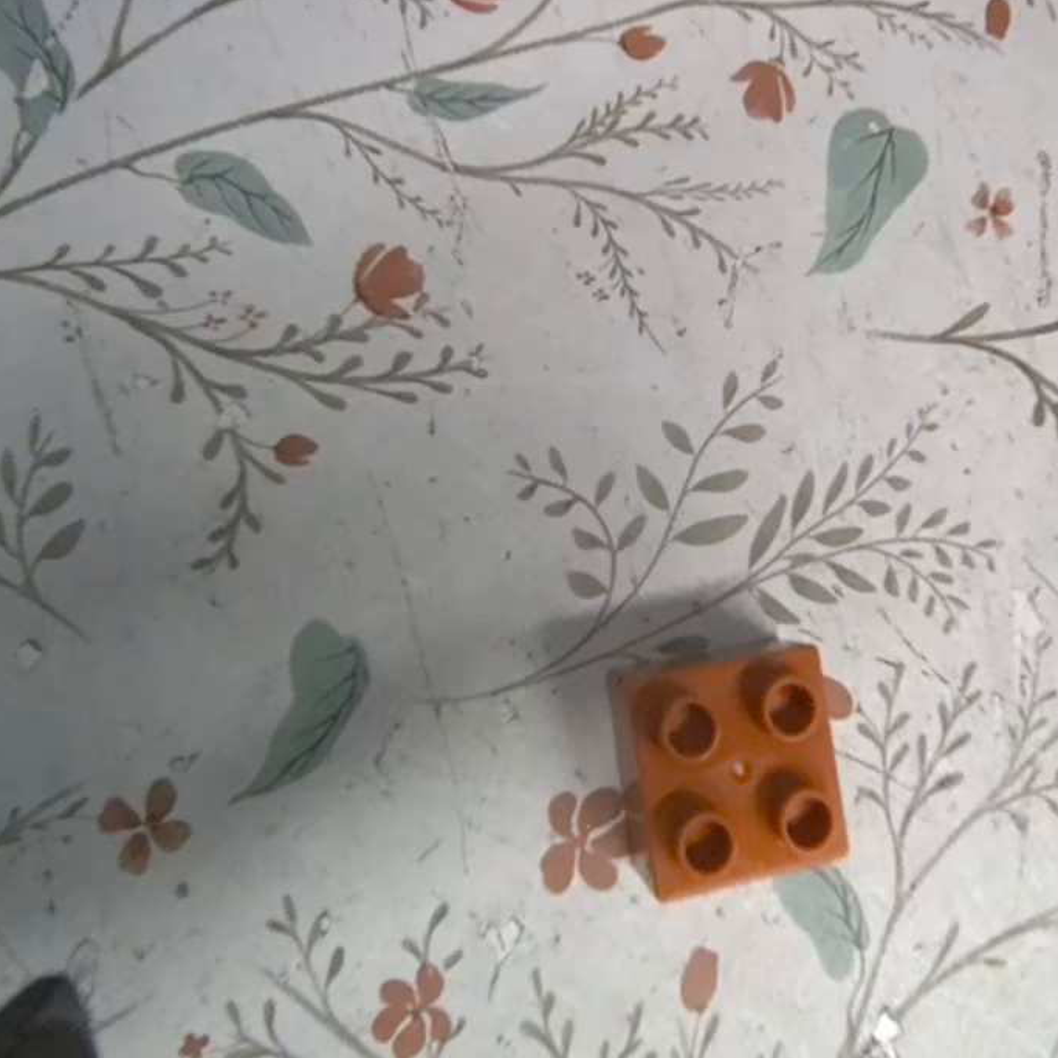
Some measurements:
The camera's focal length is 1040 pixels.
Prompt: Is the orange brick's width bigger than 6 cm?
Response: no

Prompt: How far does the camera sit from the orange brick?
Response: 16.0 cm

